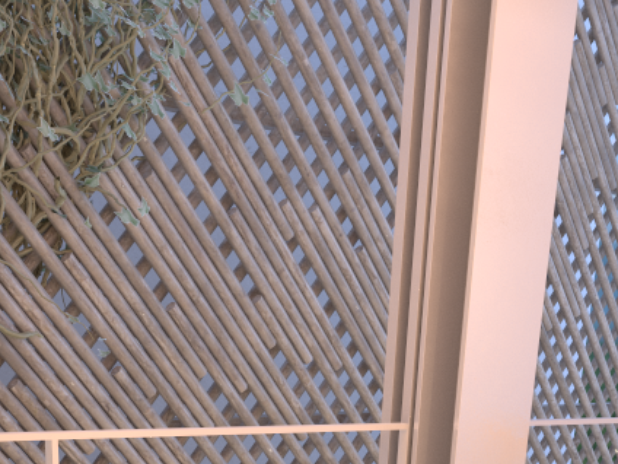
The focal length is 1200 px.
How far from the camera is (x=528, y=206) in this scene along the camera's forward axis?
180 cm

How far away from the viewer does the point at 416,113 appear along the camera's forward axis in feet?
6.09

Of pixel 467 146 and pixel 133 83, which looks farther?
pixel 133 83

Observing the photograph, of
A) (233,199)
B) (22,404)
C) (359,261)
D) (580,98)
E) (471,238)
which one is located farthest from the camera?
(580,98)

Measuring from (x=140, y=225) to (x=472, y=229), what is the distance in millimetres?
1708

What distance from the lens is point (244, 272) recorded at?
3646mm

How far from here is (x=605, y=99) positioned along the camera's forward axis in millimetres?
4769

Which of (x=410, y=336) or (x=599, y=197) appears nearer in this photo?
(x=410, y=336)

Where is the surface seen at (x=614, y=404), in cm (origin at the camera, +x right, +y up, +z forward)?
(121, -62, 499)

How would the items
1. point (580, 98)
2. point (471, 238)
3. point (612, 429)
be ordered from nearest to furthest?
point (471, 238), point (580, 98), point (612, 429)

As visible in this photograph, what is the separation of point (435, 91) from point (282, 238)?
1.88 metres

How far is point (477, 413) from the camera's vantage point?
69.0 inches

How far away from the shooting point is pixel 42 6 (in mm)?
3184

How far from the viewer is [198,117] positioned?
347 centimetres

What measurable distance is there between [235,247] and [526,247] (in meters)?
1.82

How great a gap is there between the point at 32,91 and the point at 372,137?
118 centimetres

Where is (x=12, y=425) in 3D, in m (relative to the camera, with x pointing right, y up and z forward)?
(-0.72, -0.42, 3.02)

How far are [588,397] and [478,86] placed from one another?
3.19 meters

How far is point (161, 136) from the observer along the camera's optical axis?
3470 mm

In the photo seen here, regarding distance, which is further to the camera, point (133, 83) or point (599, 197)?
point (599, 197)

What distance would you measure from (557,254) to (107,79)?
1.94 metres

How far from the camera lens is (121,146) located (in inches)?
130

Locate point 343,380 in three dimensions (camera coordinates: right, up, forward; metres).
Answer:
(0.15, -0.58, 5.53)
